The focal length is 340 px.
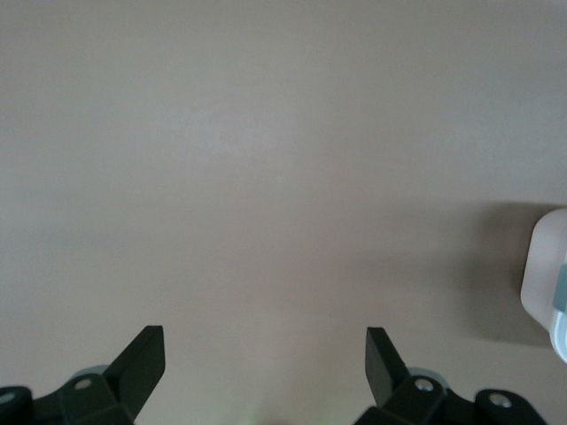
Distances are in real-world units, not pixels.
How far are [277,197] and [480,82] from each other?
39.5cm

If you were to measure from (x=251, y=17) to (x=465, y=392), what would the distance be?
79.2 centimetres

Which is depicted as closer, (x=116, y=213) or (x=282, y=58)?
(x=282, y=58)

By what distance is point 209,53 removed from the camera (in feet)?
2.009

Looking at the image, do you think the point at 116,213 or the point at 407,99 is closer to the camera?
the point at 407,99

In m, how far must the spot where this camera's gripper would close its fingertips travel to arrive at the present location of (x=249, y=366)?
0.581

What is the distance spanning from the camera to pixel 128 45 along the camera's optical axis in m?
0.627

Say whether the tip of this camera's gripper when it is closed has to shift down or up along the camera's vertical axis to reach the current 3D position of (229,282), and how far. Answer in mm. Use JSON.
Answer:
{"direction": "down", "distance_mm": 66}

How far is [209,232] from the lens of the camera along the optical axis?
25.96 inches

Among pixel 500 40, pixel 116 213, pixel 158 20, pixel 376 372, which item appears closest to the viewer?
pixel 376 372

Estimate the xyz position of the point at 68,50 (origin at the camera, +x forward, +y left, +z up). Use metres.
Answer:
(0.641, 0.410, 0.312)

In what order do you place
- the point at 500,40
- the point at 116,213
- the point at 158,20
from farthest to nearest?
the point at 116,213 → the point at 158,20 → the point at 500,40

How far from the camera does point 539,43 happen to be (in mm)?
550

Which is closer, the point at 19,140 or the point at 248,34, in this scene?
the point at 248,34

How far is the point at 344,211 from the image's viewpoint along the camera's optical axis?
2.047ft

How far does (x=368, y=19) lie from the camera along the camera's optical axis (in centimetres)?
57.4

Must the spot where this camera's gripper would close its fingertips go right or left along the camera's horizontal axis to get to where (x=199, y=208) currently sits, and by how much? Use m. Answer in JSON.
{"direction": "left", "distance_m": 0.155}

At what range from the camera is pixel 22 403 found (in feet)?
0.319

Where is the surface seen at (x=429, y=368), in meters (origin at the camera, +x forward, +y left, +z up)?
(0.646, -0.271, -0.289)

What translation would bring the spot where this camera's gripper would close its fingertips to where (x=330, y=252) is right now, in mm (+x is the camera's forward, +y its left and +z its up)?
(473, -93, -5)

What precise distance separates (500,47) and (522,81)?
67 mm

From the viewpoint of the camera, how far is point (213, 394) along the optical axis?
70.9 cm

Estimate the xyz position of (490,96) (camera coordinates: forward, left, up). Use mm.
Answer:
(569, -341, 201)

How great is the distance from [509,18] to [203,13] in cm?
51.2

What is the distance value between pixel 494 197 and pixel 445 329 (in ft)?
0.841

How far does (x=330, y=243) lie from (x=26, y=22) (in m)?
0.705

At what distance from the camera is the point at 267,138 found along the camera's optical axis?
62.2 centimetres
